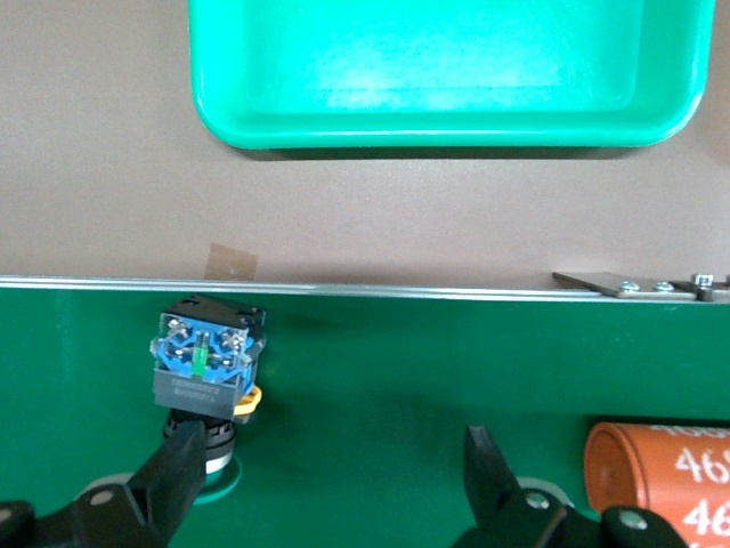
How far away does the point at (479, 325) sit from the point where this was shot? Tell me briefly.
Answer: From where the picture was taken, the point at (479, 325) is about 18.8 cm away.
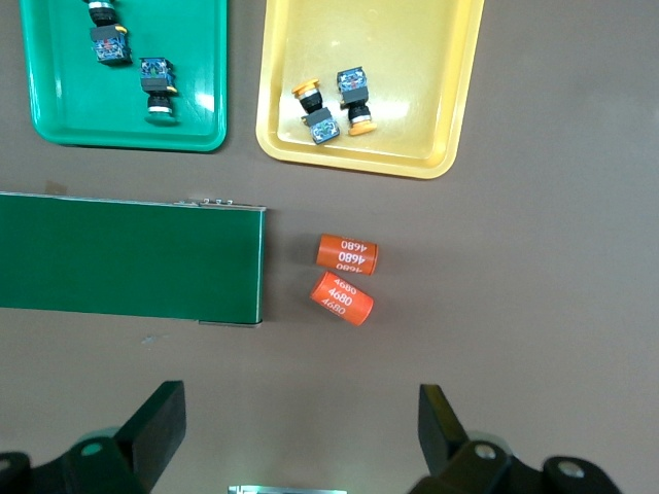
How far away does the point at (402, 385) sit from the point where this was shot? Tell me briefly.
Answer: From where the picture was taken, the point at (402, 385) is about 62.6 cm away.
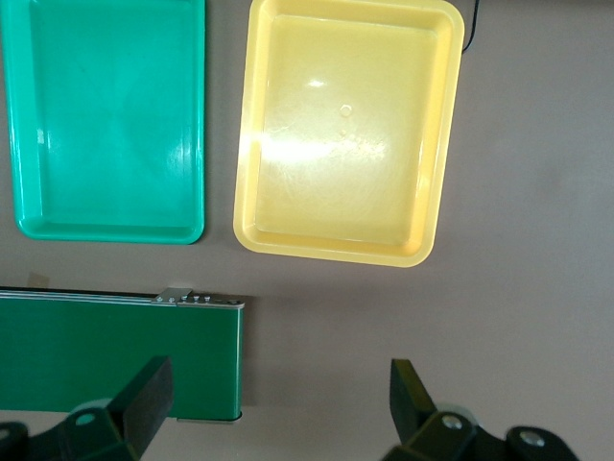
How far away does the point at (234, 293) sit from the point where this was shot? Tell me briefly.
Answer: From where the picture was taken, the point at (234, 293) is about 52.8 cm away.
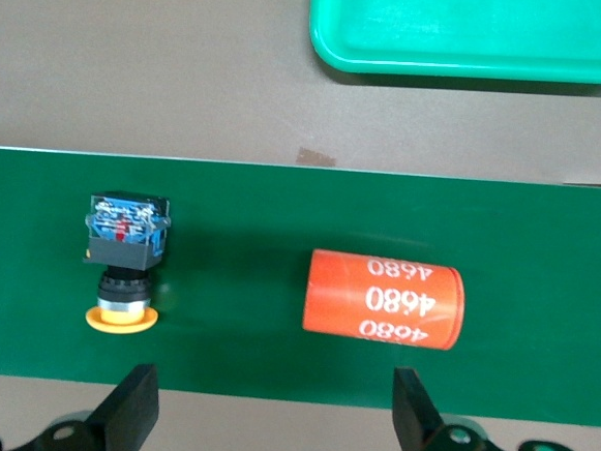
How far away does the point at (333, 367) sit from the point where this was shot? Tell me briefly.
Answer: From where the picture was taken, the point at (333, 367) is about 25.5 cm away.
